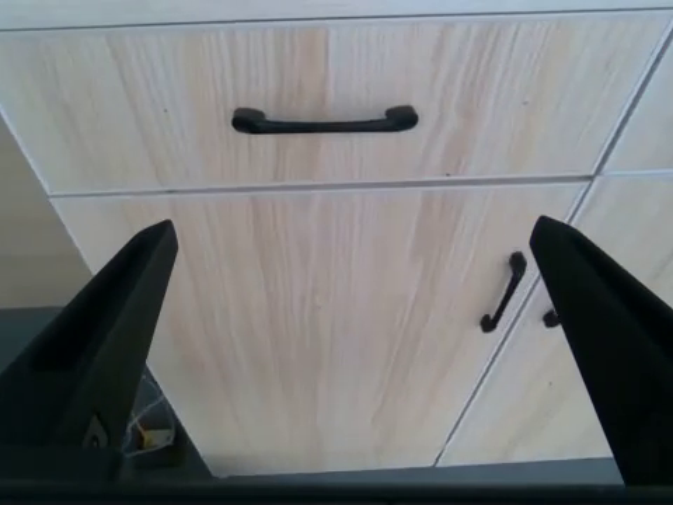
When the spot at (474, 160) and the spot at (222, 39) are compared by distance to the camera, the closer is the spot at (222, 39).
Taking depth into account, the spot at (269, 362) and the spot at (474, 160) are 39 cm apart.
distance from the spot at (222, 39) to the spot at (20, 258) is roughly 109 cm
